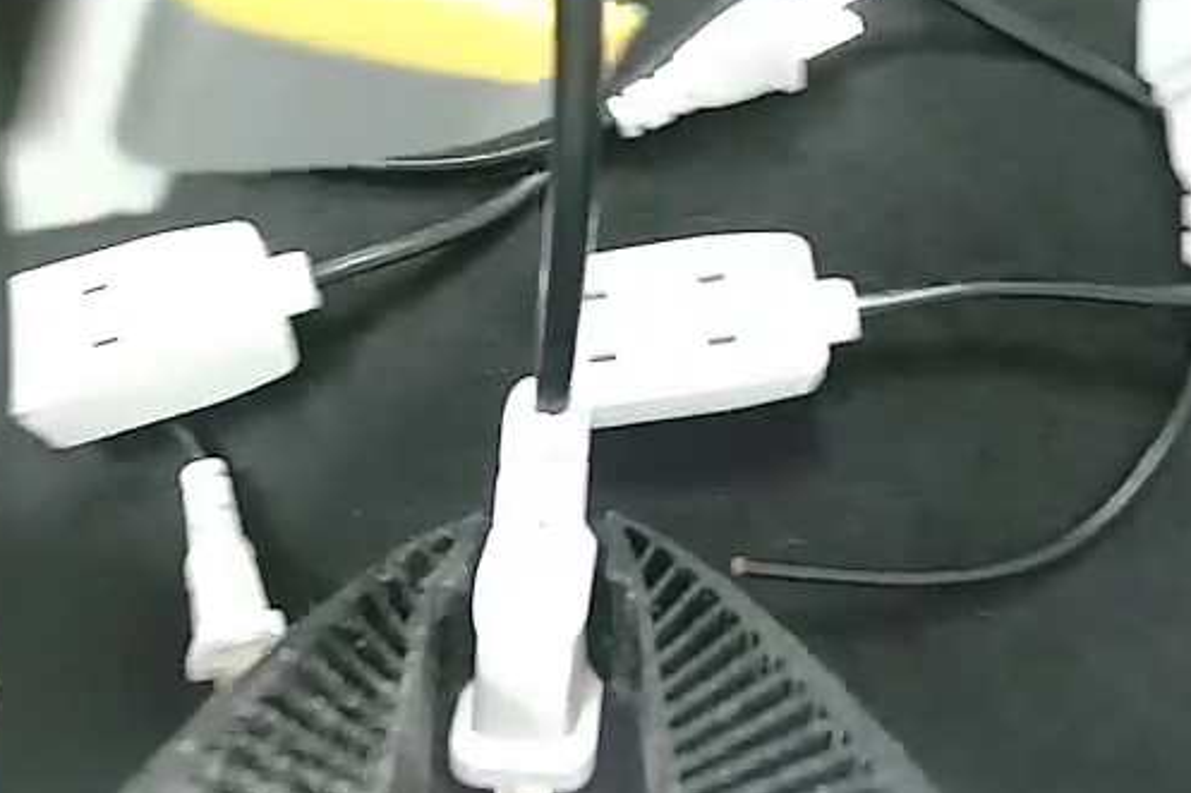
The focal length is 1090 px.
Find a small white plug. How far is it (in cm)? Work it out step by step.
Pixel: (756, 46)
Endpoints: (713, 19), (772, 91)
Apparent span = sqrt((772 - 713)^2 + (91 - 19)^2) = 93 px
True span: about 1.8 cm
Distance from the camera = focal length * true span / apparent span = 1090 * 1.8 / 93 = 21.1 cm
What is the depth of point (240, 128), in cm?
10.0
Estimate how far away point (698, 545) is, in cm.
20.5
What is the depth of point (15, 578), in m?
0.207
